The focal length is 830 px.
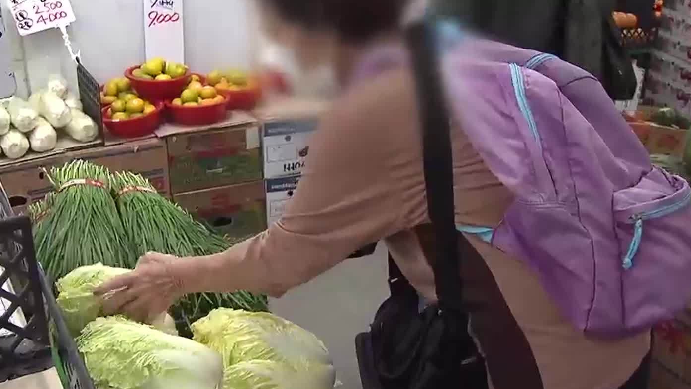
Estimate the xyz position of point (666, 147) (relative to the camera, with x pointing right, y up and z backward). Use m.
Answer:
(0.87, 0.13, -2.28)

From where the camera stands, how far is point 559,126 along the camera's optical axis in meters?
0.82

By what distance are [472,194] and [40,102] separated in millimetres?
1767

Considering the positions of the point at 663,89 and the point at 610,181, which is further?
the point at 663,89

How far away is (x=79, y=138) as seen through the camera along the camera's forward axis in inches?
90.7

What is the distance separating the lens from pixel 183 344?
886 millimetres

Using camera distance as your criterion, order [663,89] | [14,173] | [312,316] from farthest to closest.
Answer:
[663,89] → [14,173] → [312,316]

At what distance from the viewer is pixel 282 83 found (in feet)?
1.43

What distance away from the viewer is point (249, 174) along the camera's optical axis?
2.77 feet

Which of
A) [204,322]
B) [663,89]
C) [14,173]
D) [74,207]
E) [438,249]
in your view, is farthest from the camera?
[663,89]

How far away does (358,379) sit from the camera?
4.01ft

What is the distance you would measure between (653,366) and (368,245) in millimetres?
1210

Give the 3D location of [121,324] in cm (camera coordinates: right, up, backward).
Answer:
(-26, -15, -94)

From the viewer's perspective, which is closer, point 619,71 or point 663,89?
point 619,71

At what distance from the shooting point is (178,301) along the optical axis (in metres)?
1.11

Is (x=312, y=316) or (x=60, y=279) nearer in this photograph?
(x=60, y=279)

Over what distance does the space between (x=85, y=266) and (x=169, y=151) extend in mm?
1237

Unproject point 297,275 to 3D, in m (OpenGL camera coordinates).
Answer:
(-0.05, -0.09, -0.89)

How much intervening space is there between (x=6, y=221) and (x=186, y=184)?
5.09ft

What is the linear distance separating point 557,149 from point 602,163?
0.11m

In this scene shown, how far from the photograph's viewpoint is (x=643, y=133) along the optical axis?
2.30 meters

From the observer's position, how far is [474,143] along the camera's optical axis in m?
0.75

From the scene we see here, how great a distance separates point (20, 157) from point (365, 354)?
154 centimetres
